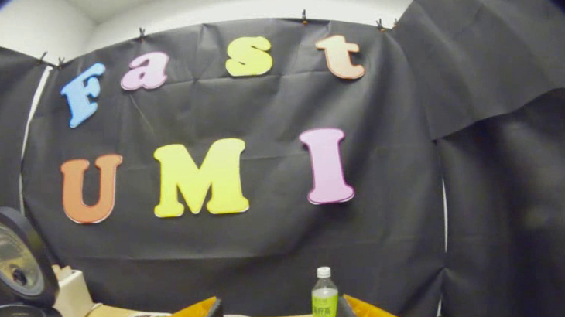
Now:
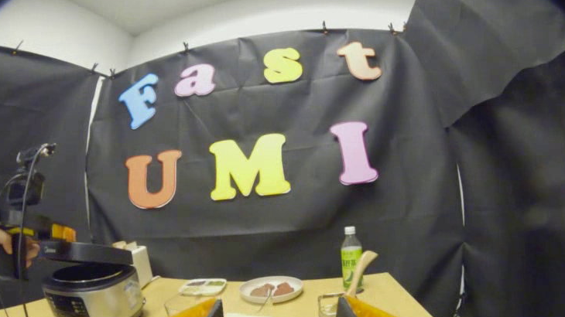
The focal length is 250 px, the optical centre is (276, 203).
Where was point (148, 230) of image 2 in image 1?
[85, 249]
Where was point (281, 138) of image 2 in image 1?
[240, 144]
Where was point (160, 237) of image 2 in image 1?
[99, 258]
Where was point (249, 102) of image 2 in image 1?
[204, 98]
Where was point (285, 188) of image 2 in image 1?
[243, 205]
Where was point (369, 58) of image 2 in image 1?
[352, 54]
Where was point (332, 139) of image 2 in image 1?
[301, 148]
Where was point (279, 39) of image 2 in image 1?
[249, 26]
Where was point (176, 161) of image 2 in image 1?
[116, 167]
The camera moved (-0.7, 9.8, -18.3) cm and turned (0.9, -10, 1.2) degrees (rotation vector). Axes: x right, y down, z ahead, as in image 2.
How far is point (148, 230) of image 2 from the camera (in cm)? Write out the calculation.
Same point in image 1: (85, 249)
Lens distortion: too large to triangulate
Estimated depth ≈ 107.6 cm
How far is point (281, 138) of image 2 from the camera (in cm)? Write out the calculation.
Same point in image 1: (240, 144)
Lens distortion: too large to triangulate
Estimated depth ≈ 110.9 cm
